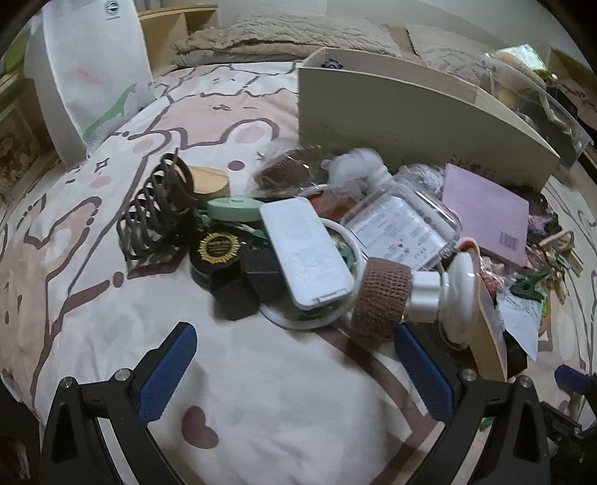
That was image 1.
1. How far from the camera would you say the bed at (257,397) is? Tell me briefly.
Estimated at 11.5cm.
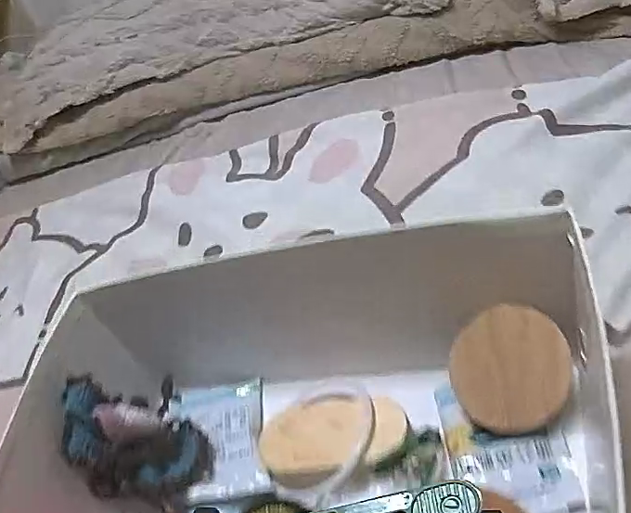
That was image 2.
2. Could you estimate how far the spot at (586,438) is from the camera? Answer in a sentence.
That's 26.1cm.
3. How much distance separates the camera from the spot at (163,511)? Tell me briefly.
Roughly 31.7cm.
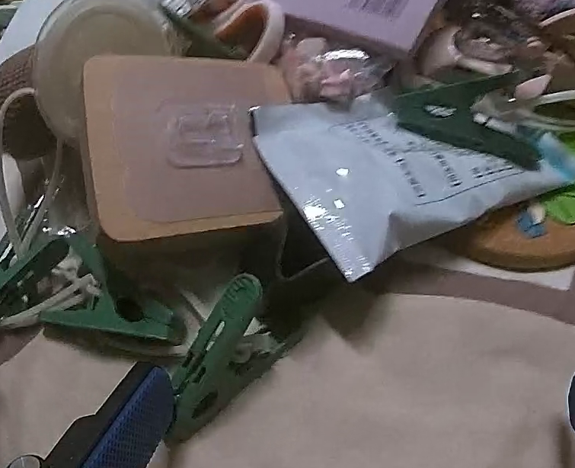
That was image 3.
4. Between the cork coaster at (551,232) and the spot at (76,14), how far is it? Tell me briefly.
Just about 16.9cm.
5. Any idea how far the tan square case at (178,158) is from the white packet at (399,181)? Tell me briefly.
6.3cm or so.
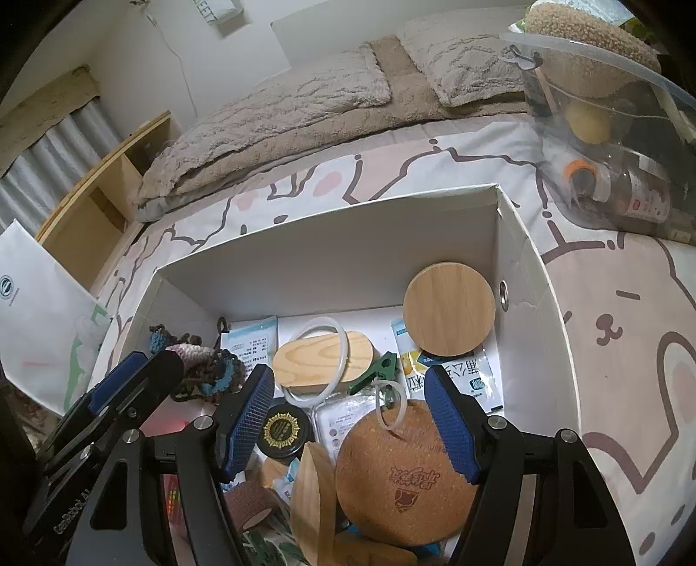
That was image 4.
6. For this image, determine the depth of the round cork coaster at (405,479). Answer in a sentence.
The camera is 13.1cm from the round cork coaster at (405,479).
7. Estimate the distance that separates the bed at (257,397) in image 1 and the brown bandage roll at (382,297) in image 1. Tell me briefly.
Approximately 9.1cm.
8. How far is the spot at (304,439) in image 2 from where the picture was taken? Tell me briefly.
Roughly 31.7cm from the viewpoint.
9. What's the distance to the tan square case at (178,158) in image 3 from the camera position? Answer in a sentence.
That's 13.0cm.
